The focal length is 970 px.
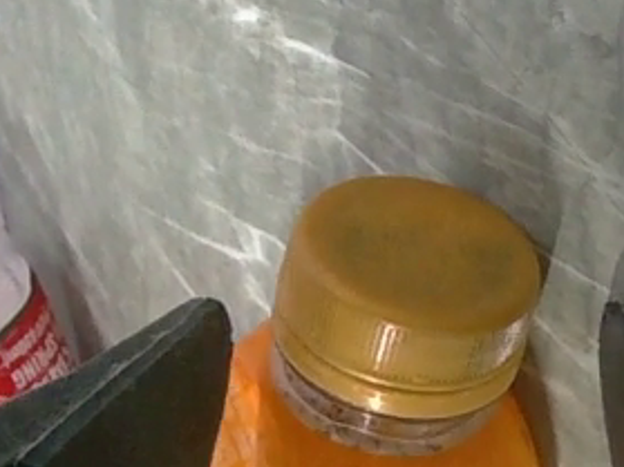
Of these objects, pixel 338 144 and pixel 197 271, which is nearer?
pixel 338 144

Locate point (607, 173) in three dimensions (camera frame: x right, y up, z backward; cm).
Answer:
(4.4, 0.9, -13.9)

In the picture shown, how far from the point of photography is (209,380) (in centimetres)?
13.7

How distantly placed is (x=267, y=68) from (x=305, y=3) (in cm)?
2.2

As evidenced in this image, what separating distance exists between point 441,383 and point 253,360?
37 mm

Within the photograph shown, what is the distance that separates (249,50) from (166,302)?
0.348ft

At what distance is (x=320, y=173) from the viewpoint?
200 mm

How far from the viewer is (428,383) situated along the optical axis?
0.140 m

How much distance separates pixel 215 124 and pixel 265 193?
20 millimetres

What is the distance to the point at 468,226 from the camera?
15.2 cm

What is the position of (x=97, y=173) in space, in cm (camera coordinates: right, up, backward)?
(-6.0, 1.8, -29.1)

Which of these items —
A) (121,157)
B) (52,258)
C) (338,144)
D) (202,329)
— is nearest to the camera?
(202,329)

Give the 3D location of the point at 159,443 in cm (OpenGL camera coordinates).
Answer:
(-1.7, -2.4, -11.5)

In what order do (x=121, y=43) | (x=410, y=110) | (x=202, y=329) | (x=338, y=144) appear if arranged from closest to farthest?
(x=202, y=329) < (x=410, y=110) < (x=338, y=144) < (x=121, y=43)

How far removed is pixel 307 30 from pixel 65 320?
21.1 centimetres

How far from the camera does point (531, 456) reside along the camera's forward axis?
0.559 feet

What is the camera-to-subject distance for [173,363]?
0.399ft

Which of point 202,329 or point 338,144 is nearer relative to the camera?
point 202,329

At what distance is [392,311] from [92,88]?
160 mm

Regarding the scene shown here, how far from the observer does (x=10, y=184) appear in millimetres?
354

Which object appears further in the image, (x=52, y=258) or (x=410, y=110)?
(x=52, y=258)

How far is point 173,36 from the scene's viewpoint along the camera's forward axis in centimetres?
22.6

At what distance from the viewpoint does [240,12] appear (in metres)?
0.201
